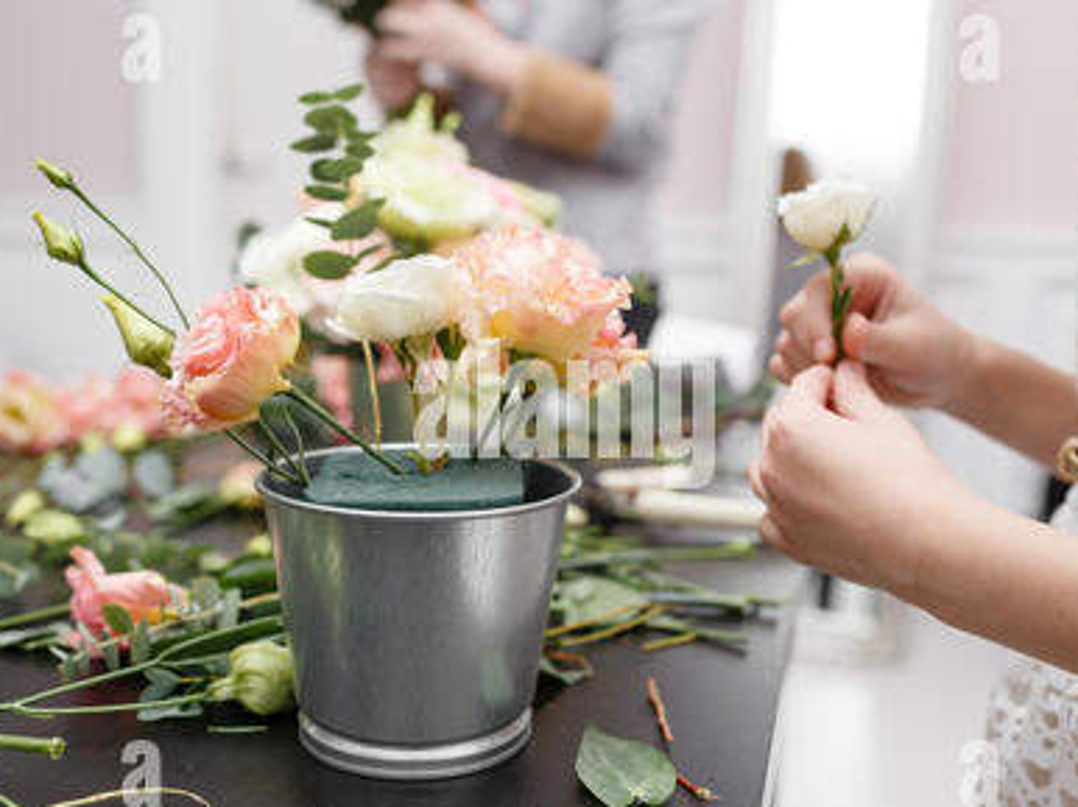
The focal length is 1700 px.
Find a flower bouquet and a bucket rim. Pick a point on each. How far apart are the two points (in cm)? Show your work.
Flower bouquet: at (417, 509), depth ≈ 68.3 cm
Bucket rim: at (417, 515), depth ≈ 66.3 cm
Offset in the image plane ≈ 0.2 cm
Depth offset = 68.3 − 66.3 = 2.0 cm
Total distance = √(offset in the image plane² + depth offset²) = √(0.2² + 2.0²) = 2.0 cm
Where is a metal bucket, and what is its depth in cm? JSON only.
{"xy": [417, 624], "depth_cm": 67.8}
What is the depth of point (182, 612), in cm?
79.5
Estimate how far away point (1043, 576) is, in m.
0.684
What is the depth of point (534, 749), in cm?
72.5
